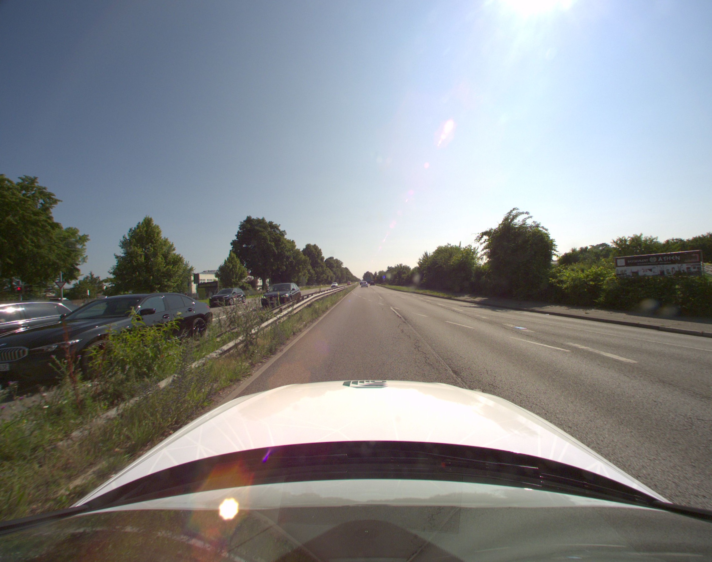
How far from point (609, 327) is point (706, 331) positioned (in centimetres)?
227

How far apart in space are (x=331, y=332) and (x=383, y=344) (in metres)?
2.11

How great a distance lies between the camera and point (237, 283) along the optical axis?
4568 centimetres

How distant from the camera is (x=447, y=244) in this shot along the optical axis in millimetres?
39236

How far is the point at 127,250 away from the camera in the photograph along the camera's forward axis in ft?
102

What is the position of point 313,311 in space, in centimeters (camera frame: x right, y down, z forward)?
(-208, 140, 1164)

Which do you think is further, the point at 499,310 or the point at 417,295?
the point at 417,295

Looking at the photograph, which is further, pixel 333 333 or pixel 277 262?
pixel 277 262

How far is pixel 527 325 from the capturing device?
9.39 meters

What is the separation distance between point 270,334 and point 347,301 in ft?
49.8

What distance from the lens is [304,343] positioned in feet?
21.4

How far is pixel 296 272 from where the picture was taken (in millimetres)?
73878

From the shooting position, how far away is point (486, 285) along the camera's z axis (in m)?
23.9

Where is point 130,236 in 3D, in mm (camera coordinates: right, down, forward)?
(-27037, -4936, 31178)

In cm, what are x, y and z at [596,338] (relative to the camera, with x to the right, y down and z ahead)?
(642, 158, 726)

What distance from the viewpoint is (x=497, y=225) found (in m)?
20.2

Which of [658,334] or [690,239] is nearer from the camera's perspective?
[658,334]

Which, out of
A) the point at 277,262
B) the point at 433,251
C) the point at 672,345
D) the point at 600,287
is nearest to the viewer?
the point at 672,345

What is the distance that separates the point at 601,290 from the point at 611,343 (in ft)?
33.1

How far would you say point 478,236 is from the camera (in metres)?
21.1

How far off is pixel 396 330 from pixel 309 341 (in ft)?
9.07

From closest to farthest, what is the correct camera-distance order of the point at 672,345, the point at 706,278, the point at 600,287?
the point at 672,345 → the point at 706,278 → the point at 600,287

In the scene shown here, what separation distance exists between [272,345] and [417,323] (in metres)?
5.55
